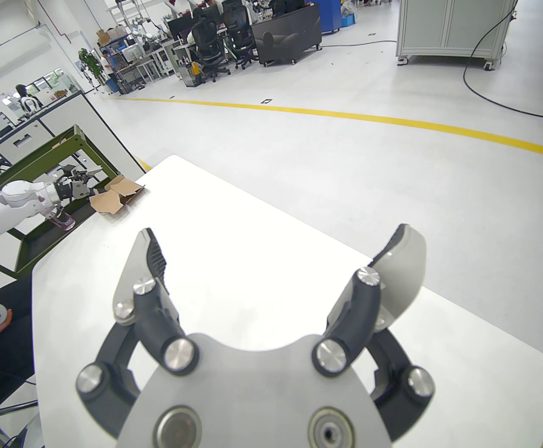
Please estimate how far the spot at pixel (x=276, y=26) lies from the carton at (x=114, y=197).
1. 47 cm
2. 90 cm
3. 328 cm
4. 172 cm
3.
Distance of the spot at pixel (x=292, y=100) from the lens?
1. 119 cm
2. 227 cm
3. 818 cm
4. 431 cm
2.
closer to camera: the carton at (x=114, y=197) or the spot at pixel (x=276, y=26)?
1. the carton at (x=114, y=197)
2. the spot at pixel (x=276, y=26)
1.
Of the spot at pixel (x=223, y=134) and the spot at pixel (x=228, y=83), which one is farther from the camera?
1. the spot at pixel (x=228, y=83)
2. the spot at pixel (x=223, y=134)
1.
So how far away from us is the spot at pixel (x=439, y=217) in this picture?
1. 19 cm
2. 56 cm
3. 97 cm
4. 32 cm
3.
What's the z-distance of the spot at pixel (x=156, y=317) from the camera?
1. 7 cm
2. 4 cm
1.
